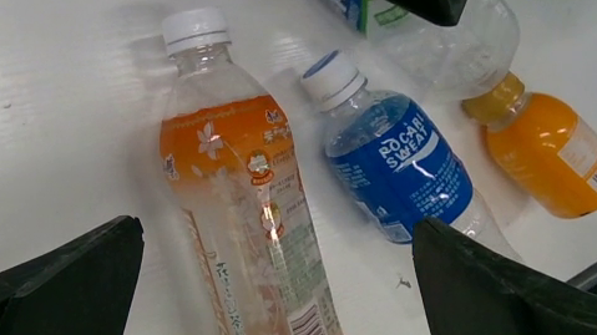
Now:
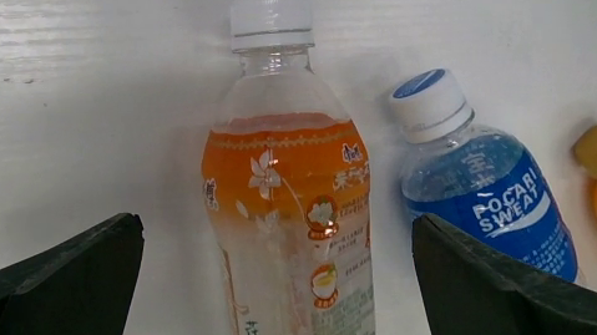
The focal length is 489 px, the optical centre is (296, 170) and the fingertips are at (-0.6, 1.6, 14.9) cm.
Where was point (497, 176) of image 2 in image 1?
[392, 123]
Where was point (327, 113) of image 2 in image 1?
[249, 90]
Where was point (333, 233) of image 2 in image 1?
[270, 178]
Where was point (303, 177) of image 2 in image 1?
[239, 138]
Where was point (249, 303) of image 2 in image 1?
[216, 248]
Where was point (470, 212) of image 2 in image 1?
[378, 155]
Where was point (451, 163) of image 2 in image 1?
[359, 124]
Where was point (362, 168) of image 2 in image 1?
[283, 127]
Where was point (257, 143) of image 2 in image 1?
[199, 118]
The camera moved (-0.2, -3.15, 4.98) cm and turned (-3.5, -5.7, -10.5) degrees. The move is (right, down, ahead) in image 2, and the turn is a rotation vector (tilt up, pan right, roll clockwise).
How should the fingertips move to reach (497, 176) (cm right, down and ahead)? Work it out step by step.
Match in image 1: (392, 123)
Lens distortion: small
Without the rotation = (392, 123) rotated by (3.5, 5.7, 10.5) degrees = (454, 115)
Disparity in y = 115 − 176 = -61 px
Pixels from centre = 115 − 170 = -55 px
Depth = (focal length × move down − pixels from centre × move ahead) ÷ disparity = (489 × (-3.15) − (-55) × 4.98) ÷ (-61) = (-1540.35 − (-273.9)) ÷ (-61) = -1266.45 ÷ (-61) = 20.8 cm
Right of the camera = (x − centre x) × depth ÷ focal length = (497 − 296) × 20.8 ÷ 489 = 8.5 cm
Down from the camera = (y − centre y) × depth ÷ focal length = (176 − 170) × 20.8 ÷ 489 = 0.3 cm
From the fingertips = (right, down, depth) − fingertips = (8.5, 0.3, 20.8) − (-0.6, 1.6, 14.9) = (9.1, -1.3, 5.9) cm
Between the fingers? no
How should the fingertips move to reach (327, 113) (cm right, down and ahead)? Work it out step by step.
Match in image 1: (249, 90)
Lens distortion: small
Without the rotation = (249, 90) rotated by (3.5, 5.7, 10.5) degrees = (315, 57)
Disparity in y = 57 − 113 = -56 px
Pixels from centre = 57 − 170 = -113 px
Depth = (focal length × move down − pixels from centre × move ahead) ÷ disparity = (489 × (-3.15) − (-113) × 4.98) ÷ (-56) = (-1540.35 − (-562.74)) ÷ (-56) = -977.61 ÷ (-56) = 17.5 cm
Right of the camera = (x − centre x) × depth ÷ focal length = (327 − 296) × 17.5 ÷ 489 = 1.1 cm
Down from the camera = (y − centre y) × depth ÷ focal length = (113 − 170) × 17.5 ÷ 489 = -2.0 cm
From the fingertips = (right, down, depth) − fingertips = (1.1, -2.0, 17.5) − (-0.6, 1.6, 14.9) = (1.7, -3.6, 2.6) cm
Between the fingers? no
